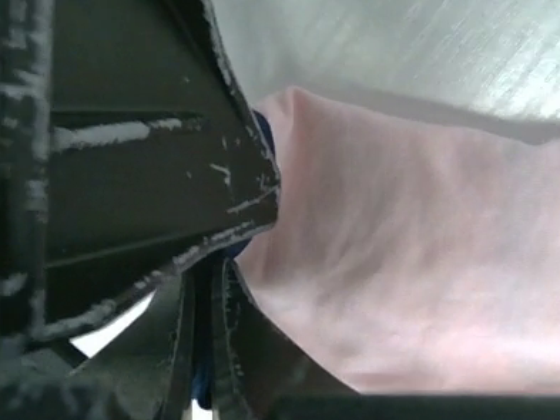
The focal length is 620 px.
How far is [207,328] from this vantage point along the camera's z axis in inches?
3.77

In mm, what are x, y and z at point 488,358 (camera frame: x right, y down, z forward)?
(52, 37, 164)

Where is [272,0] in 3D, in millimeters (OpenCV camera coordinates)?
(-2, -52, 148)

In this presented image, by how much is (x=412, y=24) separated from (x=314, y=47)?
2.3 centimetres

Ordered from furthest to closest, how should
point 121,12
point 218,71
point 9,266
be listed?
point 218,71 → point 121,12 → point 9,266

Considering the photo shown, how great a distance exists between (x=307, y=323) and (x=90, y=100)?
4.17 inches

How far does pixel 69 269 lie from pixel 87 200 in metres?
0.012

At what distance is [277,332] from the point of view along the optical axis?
0.096 m

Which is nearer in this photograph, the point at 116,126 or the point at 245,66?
the point at 116,126

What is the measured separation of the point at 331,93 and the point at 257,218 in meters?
0.048

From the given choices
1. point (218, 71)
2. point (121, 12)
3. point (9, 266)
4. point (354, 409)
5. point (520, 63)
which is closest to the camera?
point (354, 409)

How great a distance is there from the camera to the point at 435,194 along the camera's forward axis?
0.504 feet

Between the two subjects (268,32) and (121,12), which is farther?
(268,32)

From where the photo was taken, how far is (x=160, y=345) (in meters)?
0.087

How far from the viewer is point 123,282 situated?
0.079 metres

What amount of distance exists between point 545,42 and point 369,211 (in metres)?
0.055

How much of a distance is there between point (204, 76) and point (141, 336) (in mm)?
43

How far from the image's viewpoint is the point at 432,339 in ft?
0.541

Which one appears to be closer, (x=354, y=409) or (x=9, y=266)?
(x=354, y=409)

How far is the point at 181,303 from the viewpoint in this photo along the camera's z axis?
0.349 ft

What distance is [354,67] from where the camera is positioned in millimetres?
150

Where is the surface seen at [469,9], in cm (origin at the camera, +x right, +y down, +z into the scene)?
(4.2, -4.6, 14.1)

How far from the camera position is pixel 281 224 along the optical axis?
16.0 cm
